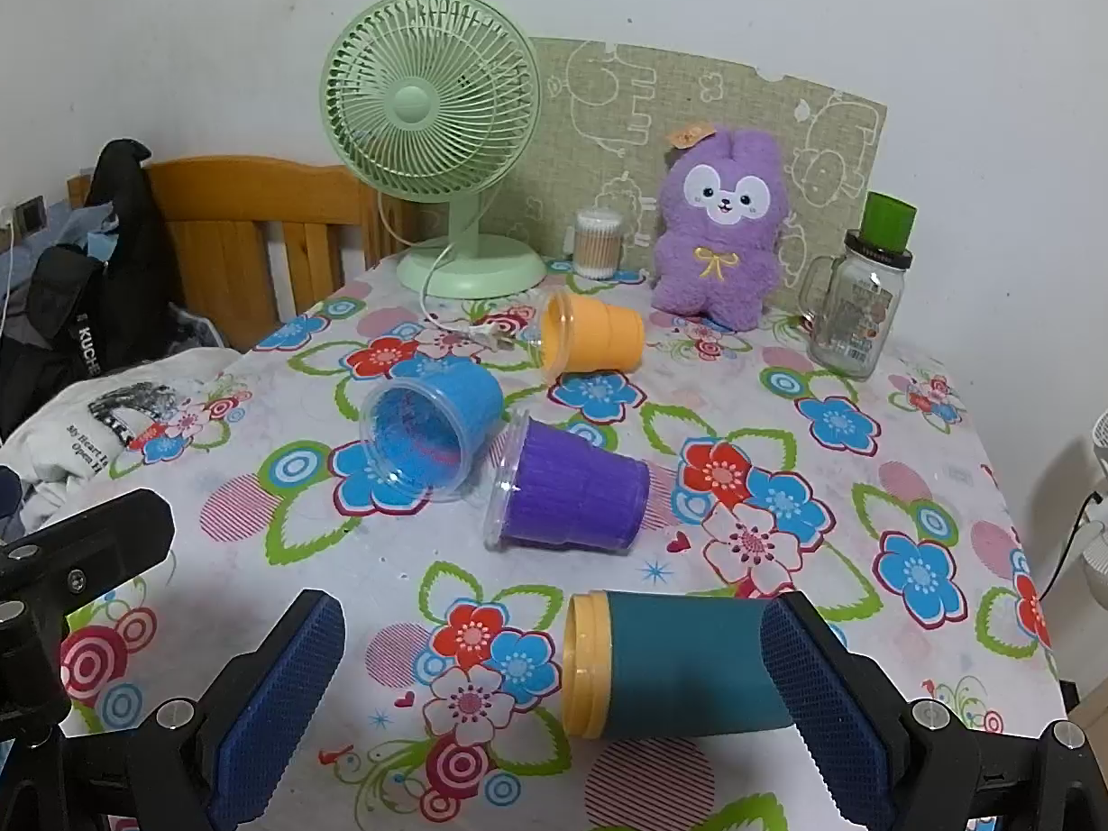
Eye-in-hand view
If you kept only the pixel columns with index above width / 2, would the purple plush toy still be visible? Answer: Yes
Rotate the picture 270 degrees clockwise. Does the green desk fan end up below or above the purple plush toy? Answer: Below
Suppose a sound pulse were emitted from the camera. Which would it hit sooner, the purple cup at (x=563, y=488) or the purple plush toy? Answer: The purple cup
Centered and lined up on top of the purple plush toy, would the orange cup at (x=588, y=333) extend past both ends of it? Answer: No
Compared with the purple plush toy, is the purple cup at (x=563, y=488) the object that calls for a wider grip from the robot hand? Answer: No
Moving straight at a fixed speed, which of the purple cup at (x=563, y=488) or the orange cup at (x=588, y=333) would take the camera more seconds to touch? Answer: The orange cup
